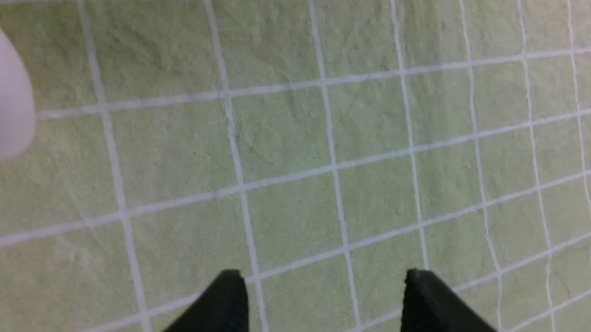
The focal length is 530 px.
**Find the distance between the spot at pixel (535, 200) and the camera. Report lengths in centimetres. Answer in a sentence.**
The distance from the camera to the spot at pixel (535, 200) is 32.0 centimeters.

**depth of the spot at pixel (179, 259)
Report lengths in centimetres. Answer in a sentence.**
The depth of the spot at pixel (179, 259) is 21.3 centimeters.

**Which of the spot at pixel (545, 98) and the spot at pixel (110, 44) is the camera farther from? Answer in a sentence.**
Comparing how far the spot at pixel (545, 98) and the spot at pixel (110, 44) are from the camera, the farther is the spot at pixel (545, 98).

**Need depth of the spot at pixel (142, 90) from the camera. Report lengths in centimetres. Answer in a sentence.**
Along the camera's viewing axis, the spot at pixel (142, 90) is 20.5 centimeters out.

**What is the distance between the camera and the spot at pixel (43, 321)? Report lengths in centimetres. Answer in a sentence.**
The range from the camera to the spot at pixel (43, 321) is 19.0 centimeters.

**Distance of the spot at pixel (269, 133) from the lens? Report lengths in centimetres. Answer in a sentence.**
The spot at pixel (269, 133) has a depth from the camera of 23.2 centimeters.

**Measure the straight-line distance from the spot at pixel (535, 200) to the spot at pixel (545, 98). Report lengths in centimetres. Reply in plain English.**
Straight-line distance, the spot at pixel (535, 200) to the spot at pixel (545, 98): 6.3 centimeters.

**how far the spot at pixel (43, 321) from the spot at pixel (269, 133)
Report lengths in centimetres. Answer in a sentence.**
distance from the spot at pixel (43, 321) to the spot at pixel (269, 133) is roughly 11.1 centimeters

